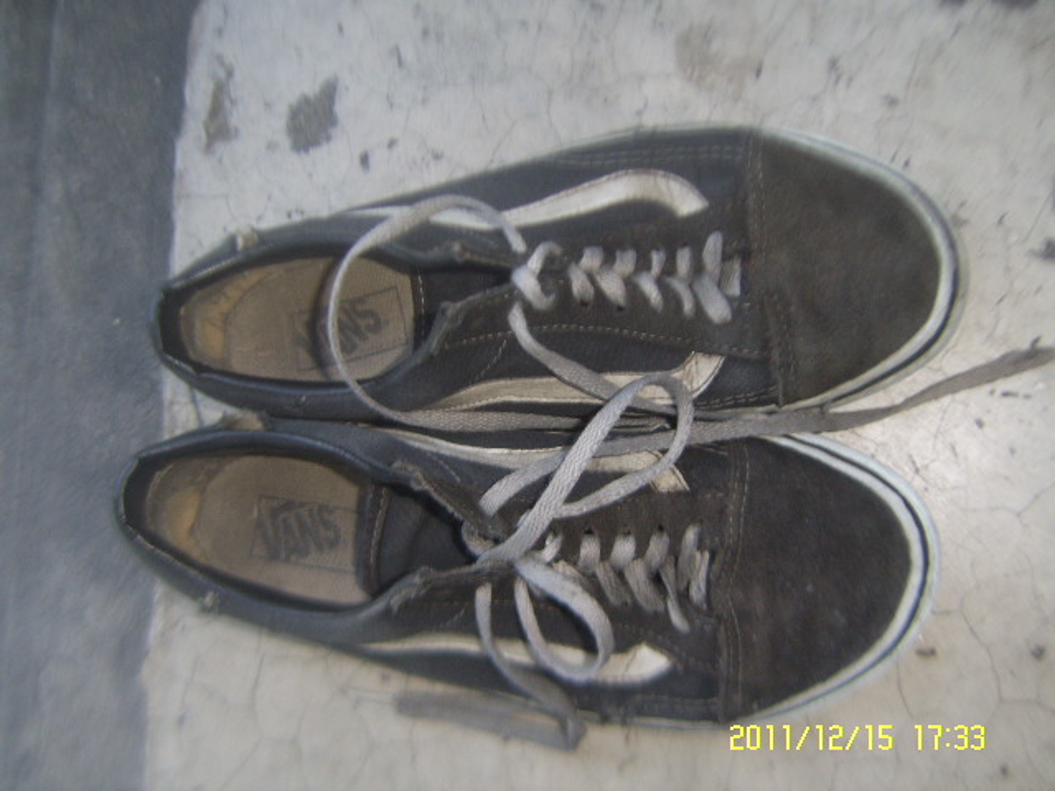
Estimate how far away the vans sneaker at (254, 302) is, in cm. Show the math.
Opposite edges: (159, 297), (964, 277)
Actual span parallel to the image plane ≈ 28.0 cm
Span in pixels = √((964 - 159)² + (297 - 277)²) = 805 px
Focal length ≈ 1160 px
Distance from the camera = focal length × actual span / span in pixels = 1160 × 28.0 / 805 = 40.3 cm
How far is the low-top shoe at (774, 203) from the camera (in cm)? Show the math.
Opposite edges: (158, 294), (963, 274)
Actual span parallel to the image plane ≈ 27.9 cm
Span in pixels = √((963 - 158)² + (294 - 274)²) = 805 px
Distance from the camera = focal length × actual span / span in pixels = 1160 × 27.9 / 805 = 40.2 cm
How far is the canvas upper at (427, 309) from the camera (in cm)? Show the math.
Opposite edges: (160, 290), (959, 260)
Actual span parallel to the image plane ≈ 27.8 cm
Span in pixels = √((959 - 160)² + (290 - 260)²) = 800 px
Distance from the camera = focal length × actual span / span in pixels = 1160 × 27.8 / 800 = 40.3 cm
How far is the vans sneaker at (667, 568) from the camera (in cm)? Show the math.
Opposite edges: (120, 522), (937, 548)
Actual span parallel to the image plane ≈ 28.3 cm
Span in pixels = √((937 - 120)² + (548 - 522)²) = 817 px
Distance from the camera = focal length × actual span / span in pixels = 1160 × 28.3 / 817 = 40.2 cm
